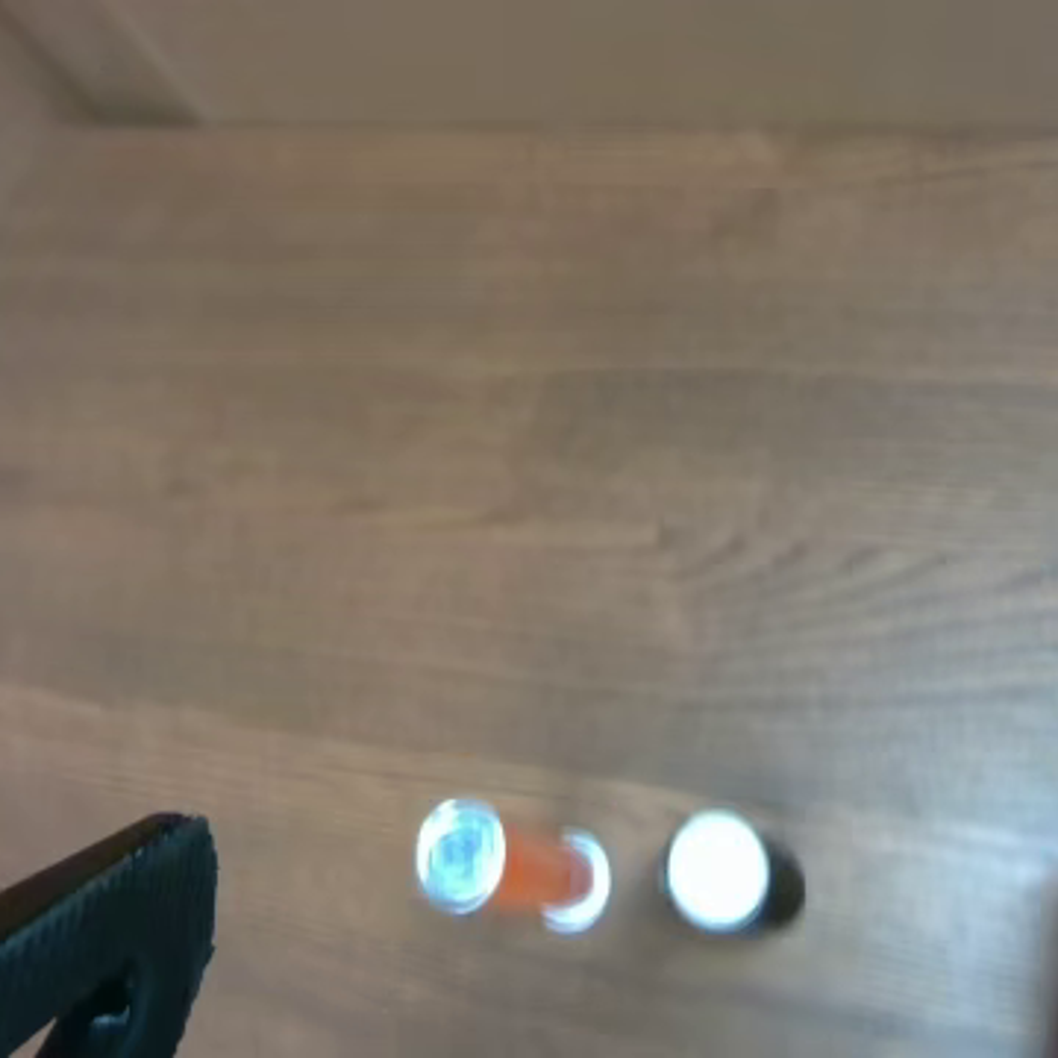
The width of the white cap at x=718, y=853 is 31mm.
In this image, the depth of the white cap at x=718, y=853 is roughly 290mm.
